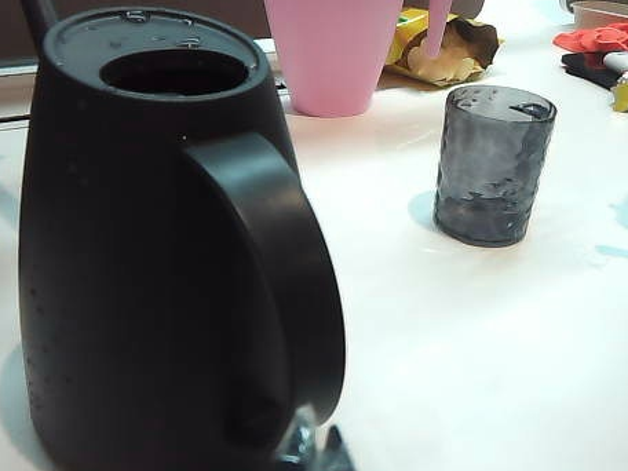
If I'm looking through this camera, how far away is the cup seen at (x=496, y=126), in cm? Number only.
41.1

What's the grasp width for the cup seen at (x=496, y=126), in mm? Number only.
70

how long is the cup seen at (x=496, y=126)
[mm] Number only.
116

